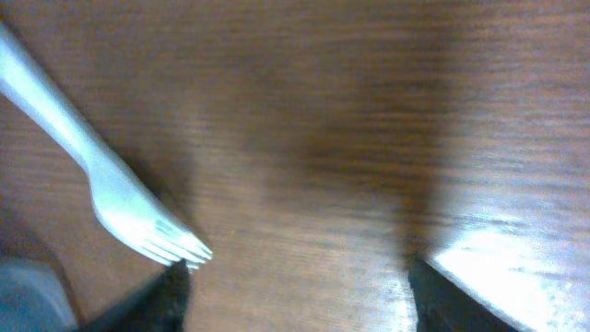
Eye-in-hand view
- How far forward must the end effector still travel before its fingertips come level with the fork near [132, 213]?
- The gripper's remaining advance to be level with the fork near [132, 213] is 2.3 centimetres.
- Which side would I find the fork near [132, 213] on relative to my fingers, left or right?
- In the photo, the fork near [132, 213] is found to the left of the gripper.
